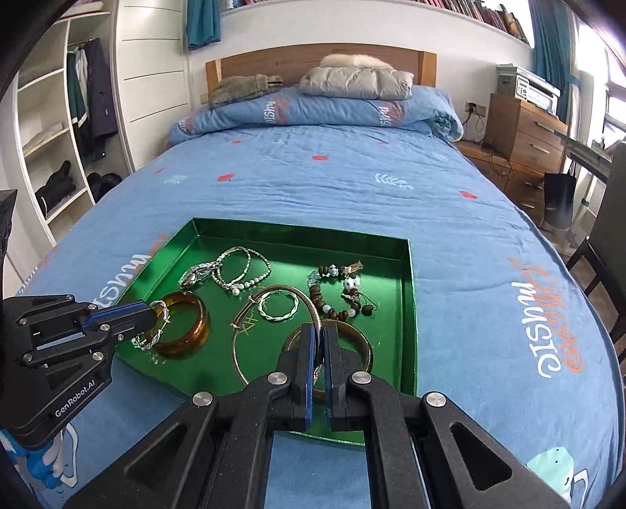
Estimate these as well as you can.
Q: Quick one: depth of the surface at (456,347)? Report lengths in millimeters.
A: It's roughly 195 mm from the lens.
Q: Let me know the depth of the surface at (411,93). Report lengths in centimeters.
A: Around 89.5 cm.
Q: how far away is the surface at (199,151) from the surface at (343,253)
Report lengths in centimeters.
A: I'd say 81.1 cm.
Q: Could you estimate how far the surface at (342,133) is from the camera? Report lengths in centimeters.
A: I'd estimate 84.1 cm.
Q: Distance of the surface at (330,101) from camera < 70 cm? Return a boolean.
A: False
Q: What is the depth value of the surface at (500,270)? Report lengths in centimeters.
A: That's 26.9 cm.
